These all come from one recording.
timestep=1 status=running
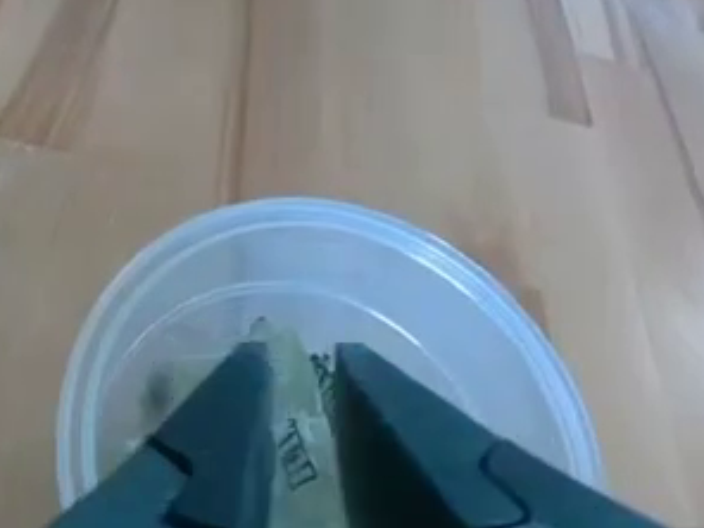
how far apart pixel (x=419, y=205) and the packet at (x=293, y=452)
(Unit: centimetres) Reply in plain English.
That's roughly 17.1 centimeters.
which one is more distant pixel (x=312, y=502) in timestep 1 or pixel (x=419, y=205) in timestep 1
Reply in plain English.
Pixel (x=419, y=205) in timestep 1 is the more distant one.
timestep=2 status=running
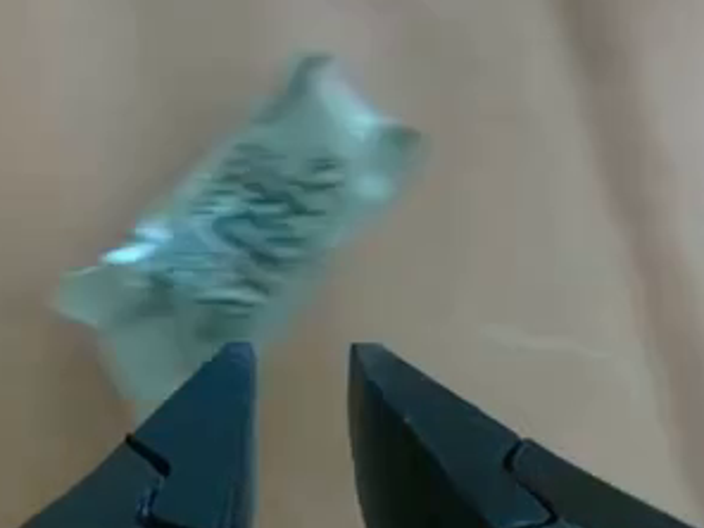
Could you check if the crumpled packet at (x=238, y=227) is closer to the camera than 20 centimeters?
yes
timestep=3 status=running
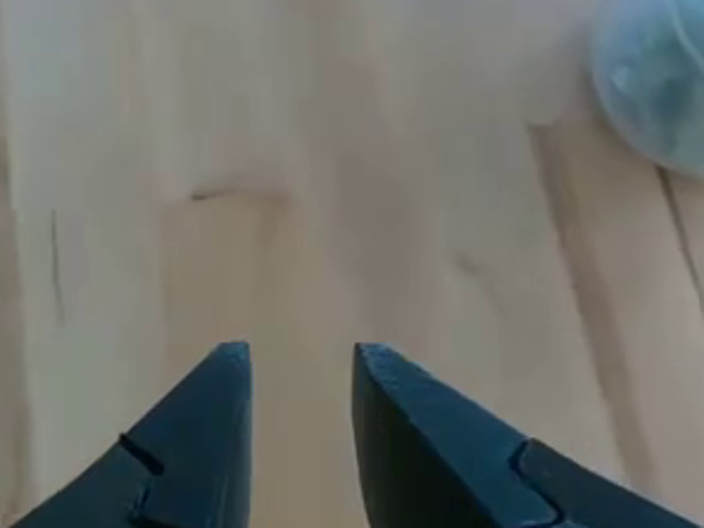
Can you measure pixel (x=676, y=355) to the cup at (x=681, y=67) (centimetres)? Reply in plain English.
Just about 9.3 centimeters.
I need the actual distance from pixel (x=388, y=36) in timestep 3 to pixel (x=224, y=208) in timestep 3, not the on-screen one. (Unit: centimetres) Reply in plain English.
Around 8.9 centimeters.
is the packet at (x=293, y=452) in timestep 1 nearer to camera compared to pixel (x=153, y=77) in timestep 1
yes
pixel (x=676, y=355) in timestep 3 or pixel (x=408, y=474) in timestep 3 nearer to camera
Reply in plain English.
It's pixel (x=408, y=474) in timestep 3.
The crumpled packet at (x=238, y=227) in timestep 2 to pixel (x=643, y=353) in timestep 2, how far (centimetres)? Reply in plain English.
About 7.2 centimeters, straight-line.
